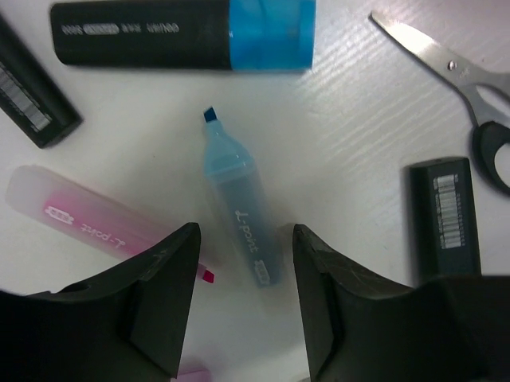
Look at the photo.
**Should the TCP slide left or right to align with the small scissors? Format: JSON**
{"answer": "right"}

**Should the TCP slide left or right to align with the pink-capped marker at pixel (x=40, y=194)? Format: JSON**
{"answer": "left"}

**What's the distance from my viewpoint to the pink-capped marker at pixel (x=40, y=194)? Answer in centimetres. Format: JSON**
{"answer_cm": 15.3}

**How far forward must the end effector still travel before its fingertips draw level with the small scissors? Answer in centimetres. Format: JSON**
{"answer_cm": 3.7}

